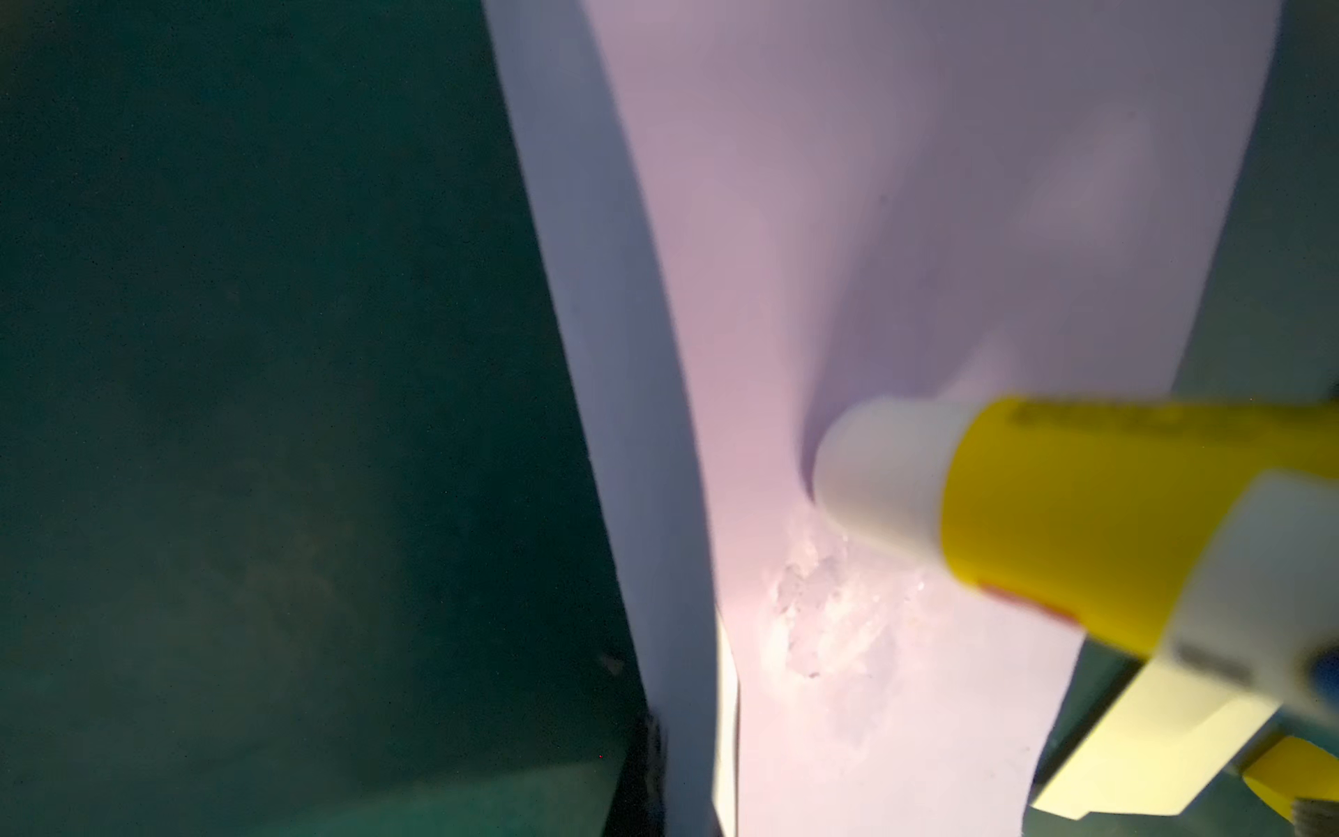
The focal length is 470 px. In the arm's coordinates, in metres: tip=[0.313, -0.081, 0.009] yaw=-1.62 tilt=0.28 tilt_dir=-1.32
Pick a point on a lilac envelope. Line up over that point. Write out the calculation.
Lilac envelope: at (870, 217)
Going straight down, the gripper lands at: (662, 713)
Offset right in the image ≈ 0.033 m
Offset up in the image ≈ 0.086 m
Image right, in the arm's axes = (cos(yaw), sin(yaw)) = (cos(-1.62), sin(-1.62)) = (-0.049, -0.999)
Image up, in the arm's axes = (-sin(yaw), cos(yaw)) = (0.999, -0.049)
Move = offset right · image right + offset up · image up = 0.033 · (-0.049, -0.999) + 0.086 · (0.999, -0.049) = (0.084, -0.037) m
Goal = tip + move = (0.313, -0.081) + (0.084, -0.037) = (0.397, -0.118) m
Distance to move = √(0.084² + (-0.037)²) = 0.092 m
Lined up before moving (within 0.02 m)? 0.092 ≥ 0.02, so no
